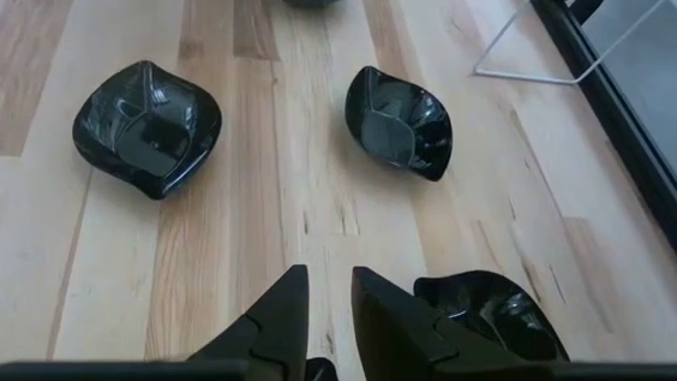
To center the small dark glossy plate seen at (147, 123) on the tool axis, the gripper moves 0.107 meters left and 0.022 meters up.
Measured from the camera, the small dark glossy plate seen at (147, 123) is 0.257 meters away.
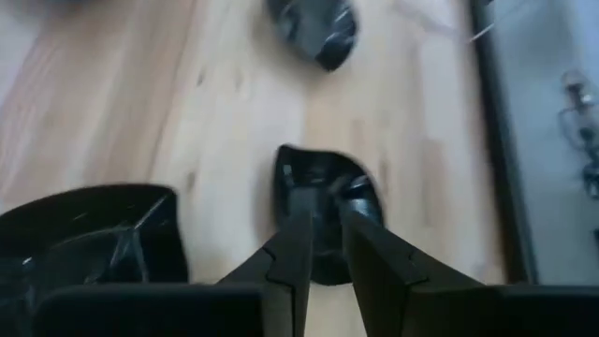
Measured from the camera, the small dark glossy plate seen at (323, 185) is 0.208 meters away.
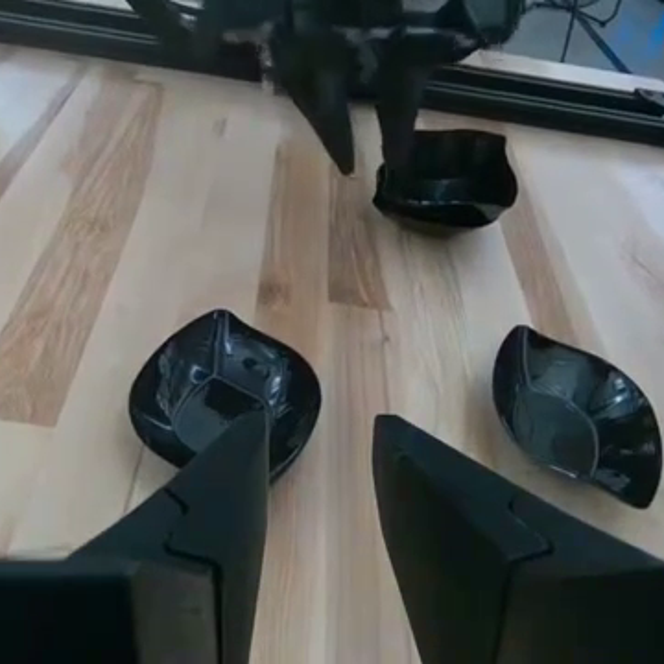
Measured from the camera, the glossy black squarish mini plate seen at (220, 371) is 0.299 meters away.
